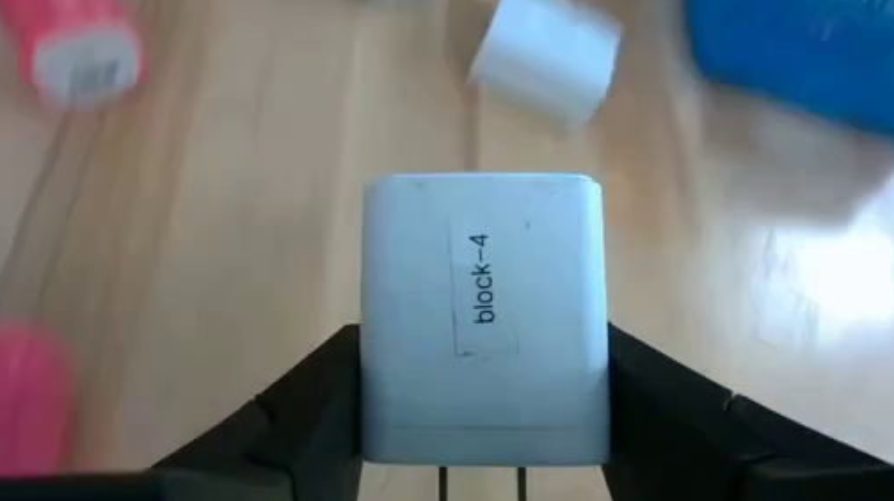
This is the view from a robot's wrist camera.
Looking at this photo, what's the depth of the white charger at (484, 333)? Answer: 0.09 m, roughly.
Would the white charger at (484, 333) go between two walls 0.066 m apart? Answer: yes
